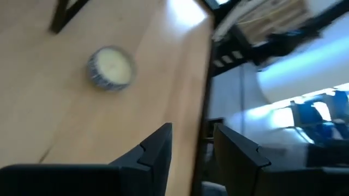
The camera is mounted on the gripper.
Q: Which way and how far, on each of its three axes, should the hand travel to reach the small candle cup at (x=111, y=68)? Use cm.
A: Left: 9.9 centimeters, up: 1.3 centimeters, forward: 14.3 centimeters
